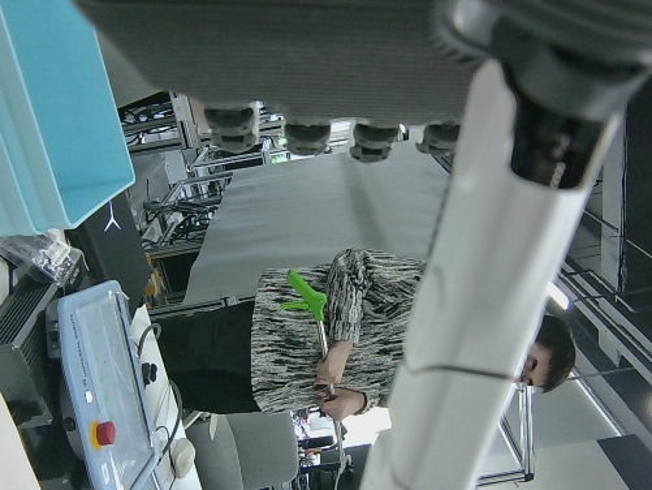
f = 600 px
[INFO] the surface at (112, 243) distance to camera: 111.1 centimeters
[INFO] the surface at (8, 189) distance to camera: 52.1 centimeters
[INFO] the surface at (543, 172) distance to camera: 14.0 centimeters
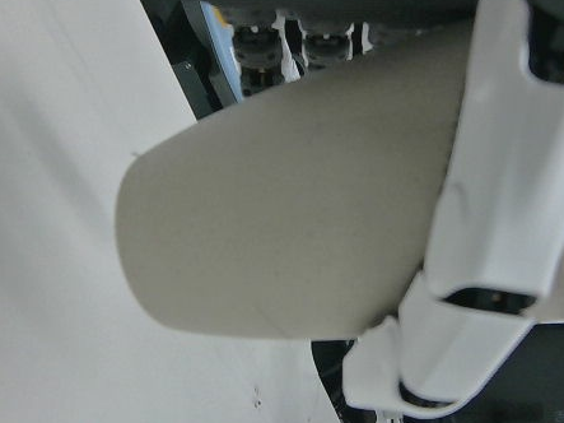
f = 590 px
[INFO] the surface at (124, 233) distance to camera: 14.0 centimeters
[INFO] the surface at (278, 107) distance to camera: 12.3 centimeters
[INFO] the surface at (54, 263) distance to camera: 31.4 centimeters
